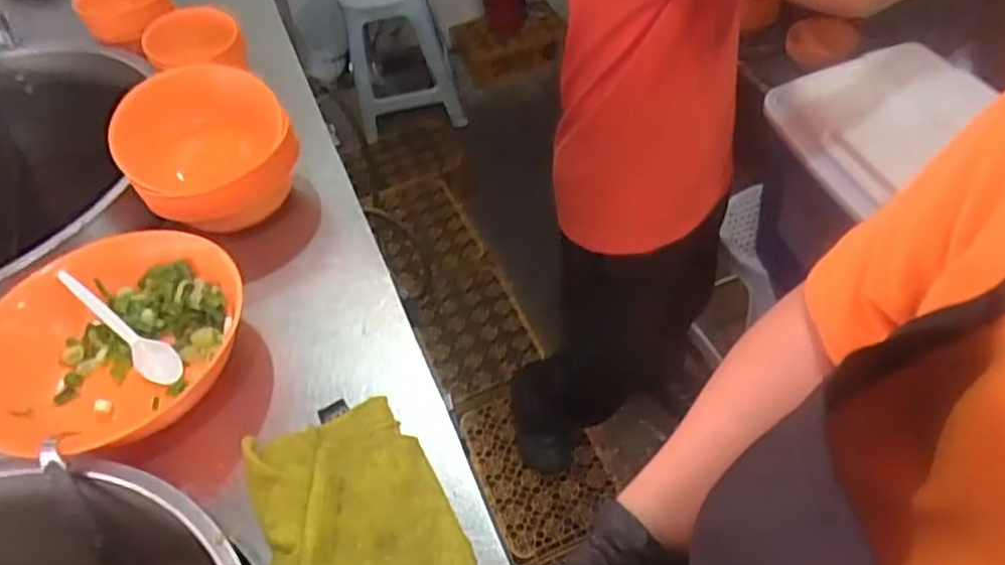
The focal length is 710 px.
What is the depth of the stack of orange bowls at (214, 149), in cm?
72.2
